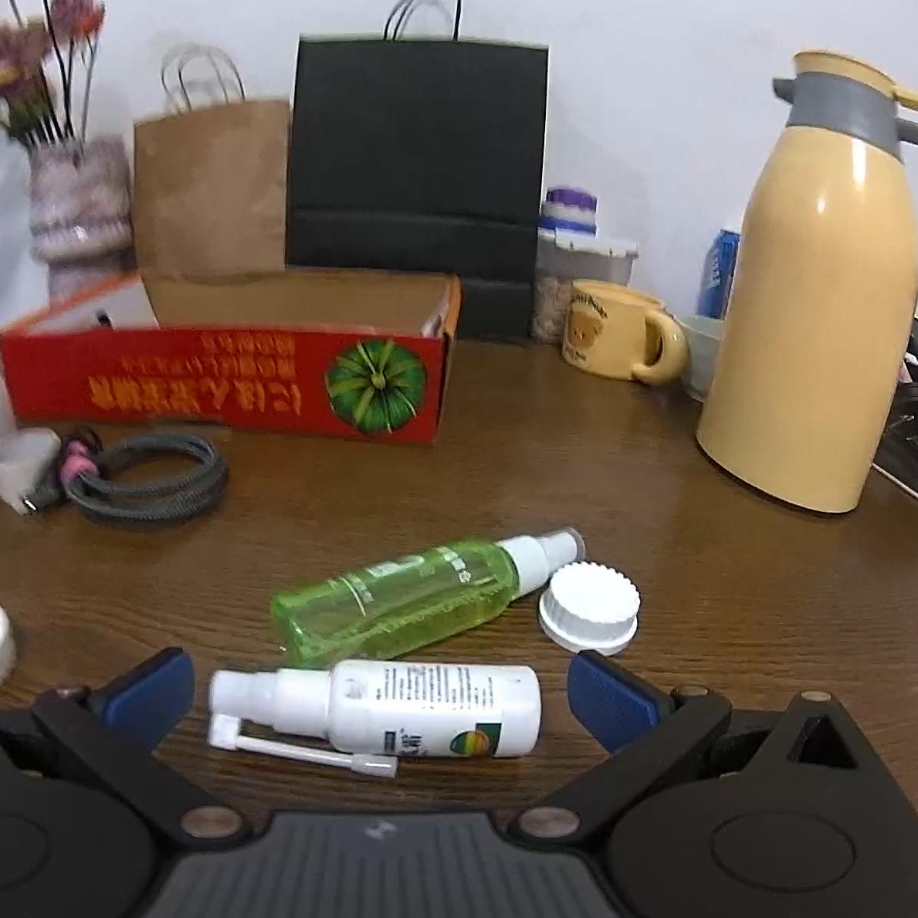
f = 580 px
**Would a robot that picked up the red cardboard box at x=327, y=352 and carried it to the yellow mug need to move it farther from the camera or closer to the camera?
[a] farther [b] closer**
[a]

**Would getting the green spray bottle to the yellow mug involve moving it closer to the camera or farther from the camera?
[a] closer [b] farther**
[b]

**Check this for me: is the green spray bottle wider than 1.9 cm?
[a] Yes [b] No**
[a]

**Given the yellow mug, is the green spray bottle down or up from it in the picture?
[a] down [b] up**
[a]

